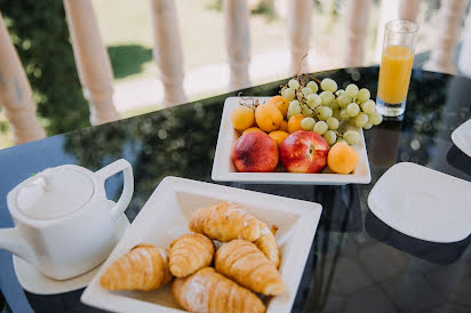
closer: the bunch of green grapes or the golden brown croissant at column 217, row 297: golden brown croissant
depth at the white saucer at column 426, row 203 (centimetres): 100.7
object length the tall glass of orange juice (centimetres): 15.0
